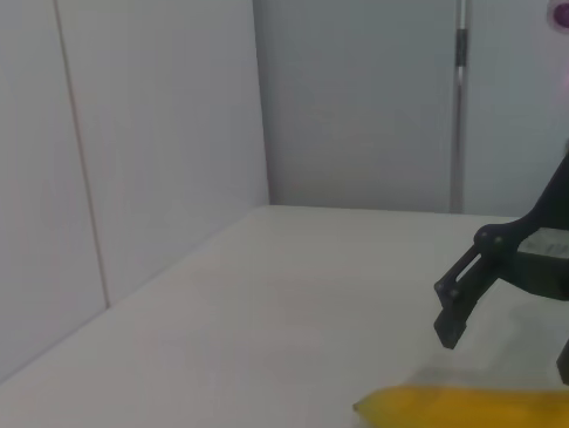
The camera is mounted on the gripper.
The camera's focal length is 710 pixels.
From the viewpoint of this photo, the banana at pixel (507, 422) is 39.7 cm away.
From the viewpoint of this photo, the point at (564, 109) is 77.9 cm away.
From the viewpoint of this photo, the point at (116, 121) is 62.2 cm away.
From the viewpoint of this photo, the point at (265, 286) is 65.8 cm away.
